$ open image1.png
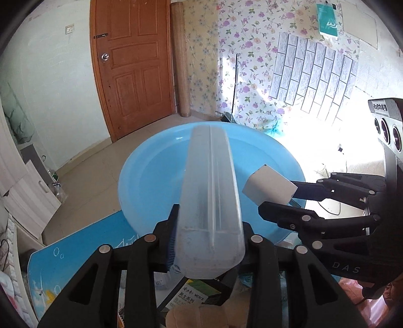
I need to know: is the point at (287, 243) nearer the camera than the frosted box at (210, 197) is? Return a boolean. False
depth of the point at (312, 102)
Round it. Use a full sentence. The distance from the camera to the point at (312, 102) is 87cm.
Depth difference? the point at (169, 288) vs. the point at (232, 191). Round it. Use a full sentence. Relative to the point at (232, 191), the point at (169, 288) is further back by 5cm.
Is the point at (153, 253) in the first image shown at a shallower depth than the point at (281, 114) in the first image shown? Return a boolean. True
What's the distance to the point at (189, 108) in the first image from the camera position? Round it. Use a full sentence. The camera sees the point at (189, 108) in the first image at a depth of 175cm.
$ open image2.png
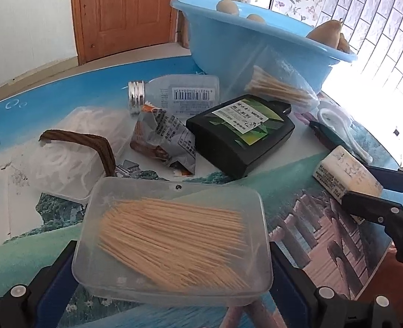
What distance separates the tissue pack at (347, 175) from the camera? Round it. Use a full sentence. From the lens, the tissue pack at (347, 175) is about 17cm away.
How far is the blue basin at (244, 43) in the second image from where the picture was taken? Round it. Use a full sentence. In camera coordinates, the blue basin at (244, 43) in the second image has a depth of 19cm.
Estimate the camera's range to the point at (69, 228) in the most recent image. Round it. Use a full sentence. The estimated depth of the point at (69, 228) in the most recent image from the camera is 12cm.
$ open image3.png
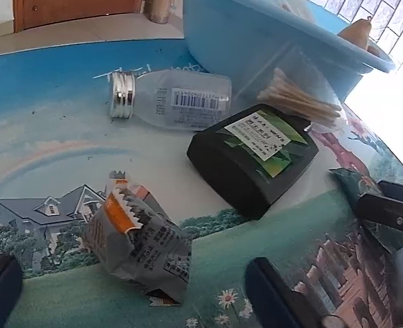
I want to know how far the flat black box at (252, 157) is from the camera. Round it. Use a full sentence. Measured from the camera, the flat black box at (252, 157) is 17cm away.
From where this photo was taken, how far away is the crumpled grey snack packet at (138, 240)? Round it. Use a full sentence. The scene depth at the crumpled grey snack packet at (138, 240) is 10cm.
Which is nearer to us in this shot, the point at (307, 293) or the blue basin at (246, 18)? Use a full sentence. Of the point at (307, 293) and the blue basin at (246, 18), the lower depth value goes to the point at (307, 293).
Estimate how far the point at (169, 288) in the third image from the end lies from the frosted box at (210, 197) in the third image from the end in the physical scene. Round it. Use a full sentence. The real-world distance between the frosted box at (210, 197) in the third image from the end and the point at (169, 288) in the third image from the end is approximately 15cm.
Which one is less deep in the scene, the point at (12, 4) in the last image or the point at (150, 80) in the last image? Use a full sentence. Of the point at (12, 4) in the last image and the point at (150, 80) in the last image, the camera is closer to the point at (150, 80) in the last image.
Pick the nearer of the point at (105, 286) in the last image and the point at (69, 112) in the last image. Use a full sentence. The nearer to the camera, of the point at (105, 286) in the last image and the point at (69, 112) in the last image, is the point at (105, 286) in the last image.
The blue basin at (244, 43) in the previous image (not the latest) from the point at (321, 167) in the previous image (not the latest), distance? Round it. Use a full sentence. The real-world distance between the blue basin at (244, 43) in the previous image (not the latest) and the point at (321, 167) in the previous image (not the latest) is approximately 13cm.
